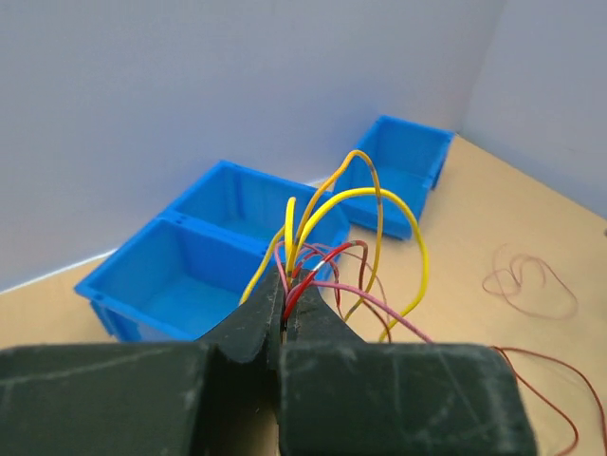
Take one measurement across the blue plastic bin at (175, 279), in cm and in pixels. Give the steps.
True size ≈ 16.9 cm
Opposite edges: (114, 333), (222, 239)
Size in the image = √((222 - 114)² + (333 - 239)²) = 143 px
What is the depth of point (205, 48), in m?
0.51
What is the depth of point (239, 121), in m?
0.60
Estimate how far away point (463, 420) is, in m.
0.03
